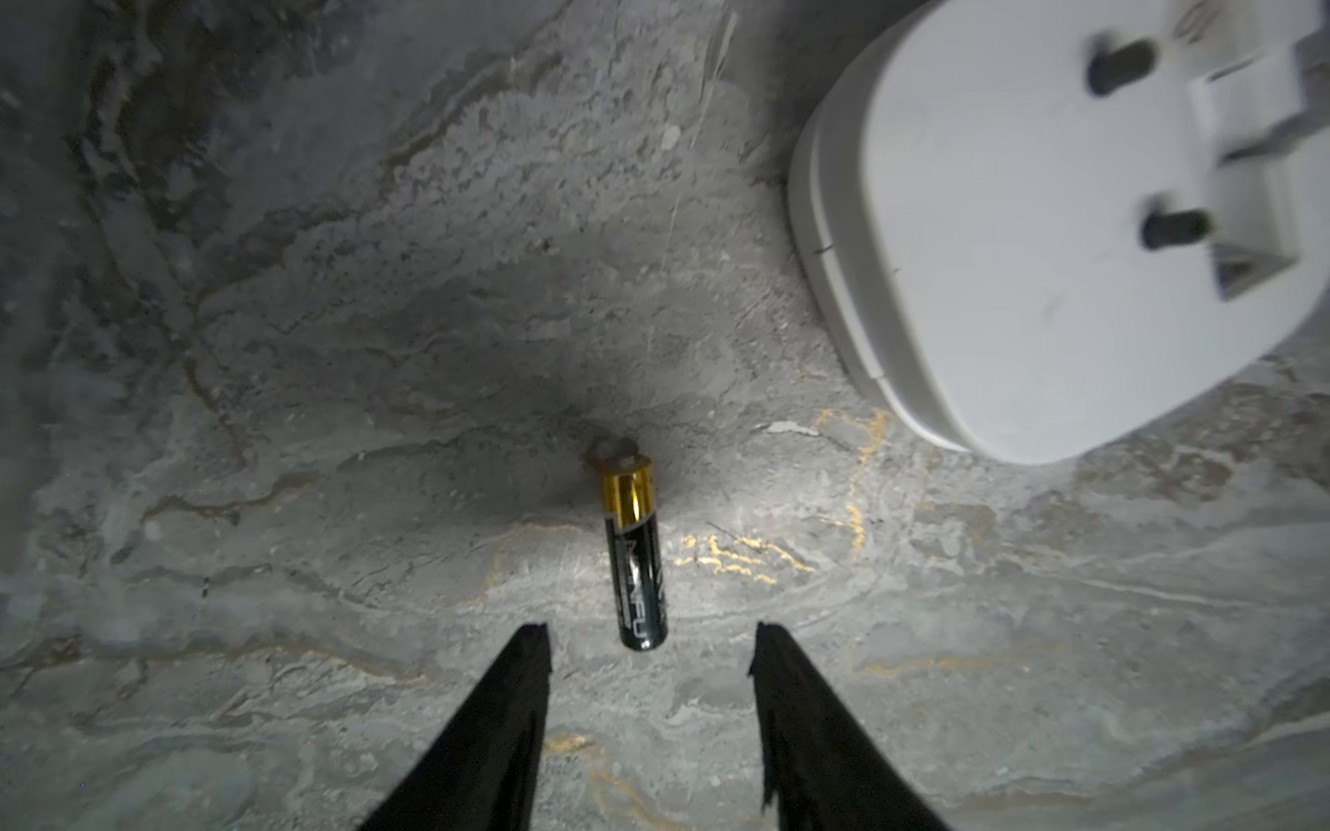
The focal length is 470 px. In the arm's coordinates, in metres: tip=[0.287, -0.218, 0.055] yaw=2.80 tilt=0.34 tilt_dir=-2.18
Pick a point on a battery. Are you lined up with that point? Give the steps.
Battery: pixel (625, 469)
Going straight down, the gripper lands at: (645, 579)
Error right in the picture ≈ -0.005 m
Error up in the picture ≈ 0.028 m
Picture right, in the arm's axes = (cos(yaw), sin(yaw)) = (cos(2.80), sin(2.80)) = (-0.942, 0.335)
Picture up, in the arm's axes = (-sin(yaw), cos(yaw)) = (-0.335, -0.942)
Move = error right × picture right + error up × picture up = -0.005 × (-0.942, 0.335) + 0.028 × (-0.335, -0.942) = (-0.005, -0.028) m
Target = tip + move = (0.287, -0.218) + (-0.005, -0.028) = (0.282, -0.246) m
Length of the move = √((-0.005)² + (-0.028)²) = 0.028 m
Lined up (within 0.02 m)? 0.028 ≥ 0.02, so no
